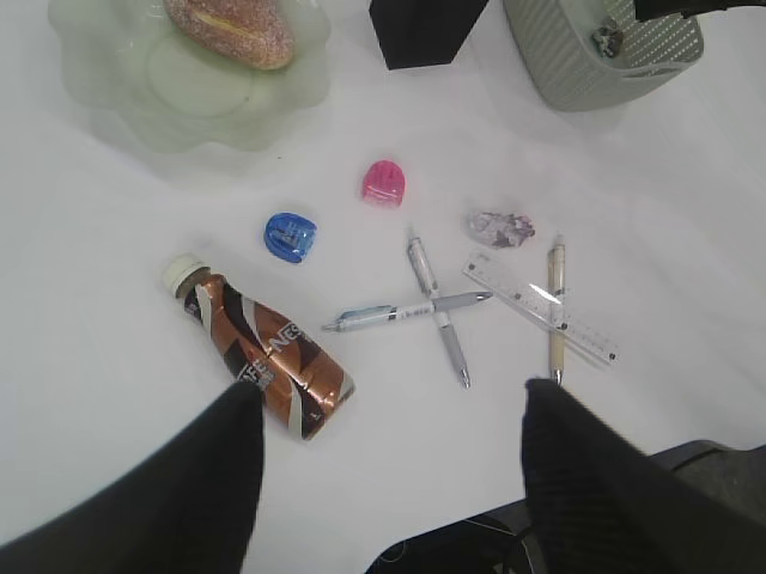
7 centimetres: is the coffee seen at (263, 353) wider than that? No
Can you estimate how long the coffee seen at (263, 353) is? Say it as you would aloud. Sixteen centimetres
Estimate the distance from the camera to the coffee seen at (263, 353). Say it as you would aloud. Forty-one centimetres
